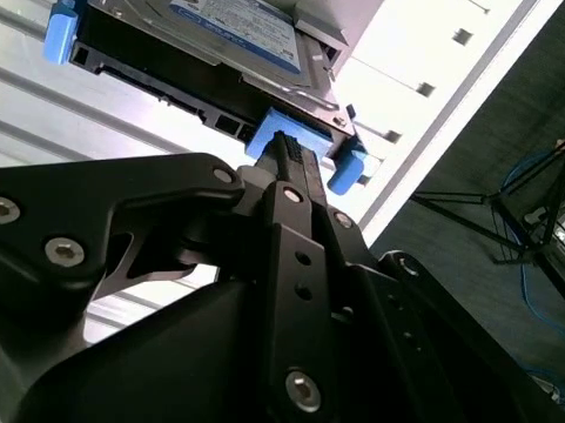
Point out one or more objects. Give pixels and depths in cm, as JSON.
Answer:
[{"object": "disk", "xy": [203, 39], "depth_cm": 16.2}]

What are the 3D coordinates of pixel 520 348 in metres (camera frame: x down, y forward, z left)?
(0.490, 1.725, -0.853)

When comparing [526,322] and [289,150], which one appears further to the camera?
[526,322]

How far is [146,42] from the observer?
0.484 feet

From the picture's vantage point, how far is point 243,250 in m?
0.108

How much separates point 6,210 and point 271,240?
49 millimetres

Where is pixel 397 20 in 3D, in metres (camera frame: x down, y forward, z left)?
(-0.121, 0.294, -0.073)

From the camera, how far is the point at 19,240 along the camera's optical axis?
0.227ft

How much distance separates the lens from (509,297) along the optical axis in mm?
1587

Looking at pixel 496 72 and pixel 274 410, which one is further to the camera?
pixel 496 72

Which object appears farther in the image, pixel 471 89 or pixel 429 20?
pixel 471 89

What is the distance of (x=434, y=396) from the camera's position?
7.5cm

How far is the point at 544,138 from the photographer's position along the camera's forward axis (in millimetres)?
1251

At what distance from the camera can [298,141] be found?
16.4 cm

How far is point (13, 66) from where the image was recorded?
298mm

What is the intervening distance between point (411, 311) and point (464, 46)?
0.265m

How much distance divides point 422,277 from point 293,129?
6.9 centimetres

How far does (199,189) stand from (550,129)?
1358 millimetres
